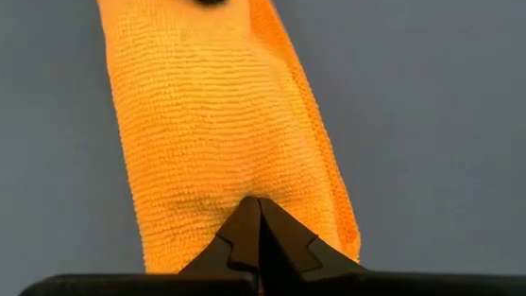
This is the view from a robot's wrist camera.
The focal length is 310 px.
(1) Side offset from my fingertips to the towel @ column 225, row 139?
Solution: 1.0cm to the left
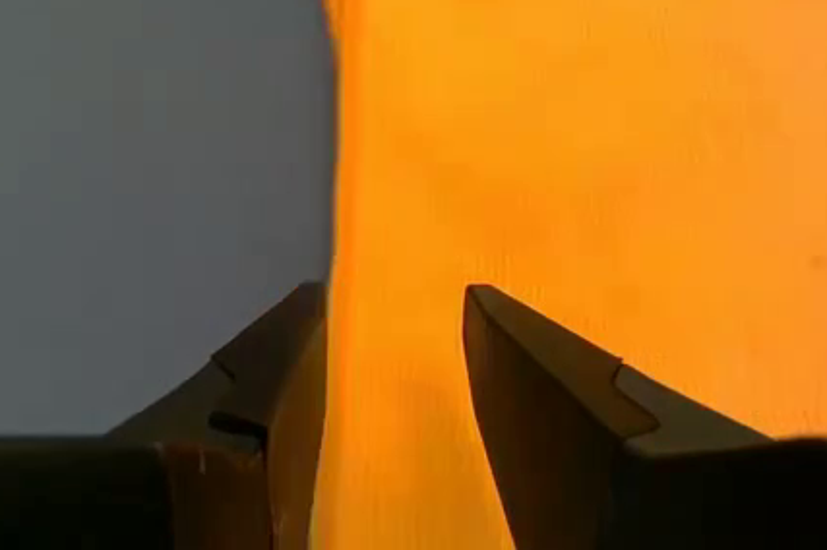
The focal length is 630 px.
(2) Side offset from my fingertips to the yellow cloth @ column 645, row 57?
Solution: 7.2cm to the right
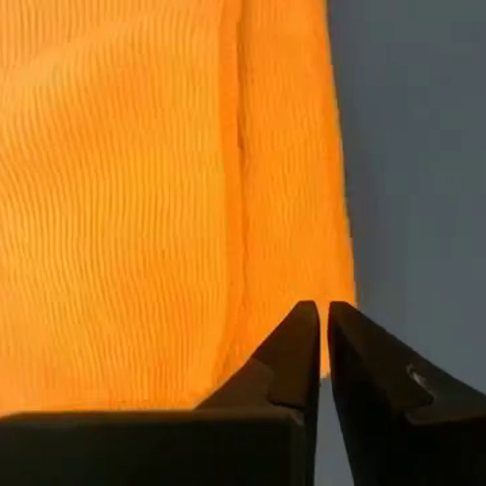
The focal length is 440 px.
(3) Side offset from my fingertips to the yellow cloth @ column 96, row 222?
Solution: 7.1cm to the left
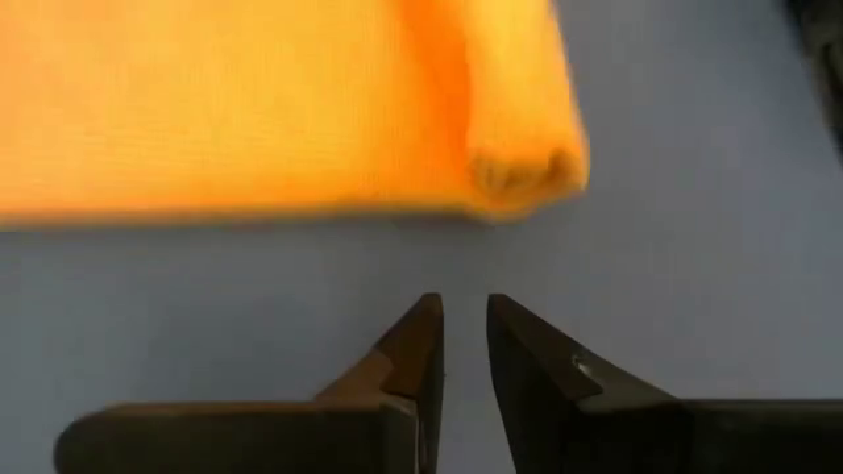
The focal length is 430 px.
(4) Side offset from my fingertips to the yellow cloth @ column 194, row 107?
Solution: 7.8cm to the left
